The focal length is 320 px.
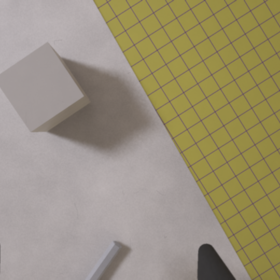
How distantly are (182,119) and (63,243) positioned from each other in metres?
0.10

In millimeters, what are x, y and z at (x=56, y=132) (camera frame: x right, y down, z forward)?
(-47, -4, 178)

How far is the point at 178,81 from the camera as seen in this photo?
181 mm

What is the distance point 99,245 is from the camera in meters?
0.18

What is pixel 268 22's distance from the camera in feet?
0.60

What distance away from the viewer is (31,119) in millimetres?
147

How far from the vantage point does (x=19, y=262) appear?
179mm

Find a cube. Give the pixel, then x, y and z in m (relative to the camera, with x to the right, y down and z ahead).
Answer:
(42, 89), at (-0.046, -0.024, 0.147)

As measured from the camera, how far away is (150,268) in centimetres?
18.3

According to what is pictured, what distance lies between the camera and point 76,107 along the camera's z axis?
16.2 cm

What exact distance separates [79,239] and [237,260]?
0.09 meters

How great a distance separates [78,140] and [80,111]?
0.053 ft

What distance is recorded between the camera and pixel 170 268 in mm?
183

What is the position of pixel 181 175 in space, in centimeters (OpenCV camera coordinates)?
(2.4, 2.0, 18.2)

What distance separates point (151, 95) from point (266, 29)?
0.07 m
